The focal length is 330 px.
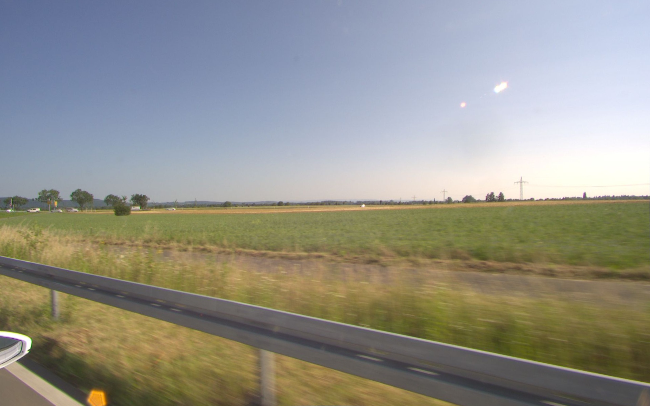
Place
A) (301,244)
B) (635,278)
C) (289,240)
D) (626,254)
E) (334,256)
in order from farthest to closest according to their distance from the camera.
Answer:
1. (289,240)
2. (301,244)
3. (334,256)
4. (626,254)
5. (635,278)

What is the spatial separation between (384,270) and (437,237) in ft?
16.2

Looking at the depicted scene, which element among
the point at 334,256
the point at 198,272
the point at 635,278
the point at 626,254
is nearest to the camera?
the point at 198,272

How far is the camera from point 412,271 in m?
8.44

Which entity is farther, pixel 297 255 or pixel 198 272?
pixel 297 255

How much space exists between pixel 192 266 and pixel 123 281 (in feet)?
4.72

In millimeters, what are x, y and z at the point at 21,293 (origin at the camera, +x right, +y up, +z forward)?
(-5559, -1490, 6080)

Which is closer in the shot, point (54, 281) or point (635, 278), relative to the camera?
point (54, 281)

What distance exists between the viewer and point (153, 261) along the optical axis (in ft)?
24.0

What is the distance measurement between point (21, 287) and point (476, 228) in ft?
54.0

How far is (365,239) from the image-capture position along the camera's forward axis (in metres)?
11.8

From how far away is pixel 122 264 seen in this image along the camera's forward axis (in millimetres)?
7615

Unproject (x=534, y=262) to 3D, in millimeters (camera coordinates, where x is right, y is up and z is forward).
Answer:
(5208, -1269, 8271)

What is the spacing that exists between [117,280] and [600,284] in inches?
389

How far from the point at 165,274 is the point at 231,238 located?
10.2 metres

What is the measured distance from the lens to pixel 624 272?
706 cm

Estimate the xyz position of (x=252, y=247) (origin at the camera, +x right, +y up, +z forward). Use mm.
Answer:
(-3006, -1501, 13619)

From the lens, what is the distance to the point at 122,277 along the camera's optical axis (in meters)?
7.17

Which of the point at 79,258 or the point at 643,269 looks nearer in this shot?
the point at 643,269

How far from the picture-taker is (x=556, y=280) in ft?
23.1

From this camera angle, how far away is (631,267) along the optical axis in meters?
7.33

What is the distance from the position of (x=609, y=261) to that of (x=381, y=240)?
21.3 feet

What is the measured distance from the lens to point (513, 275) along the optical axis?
765cm
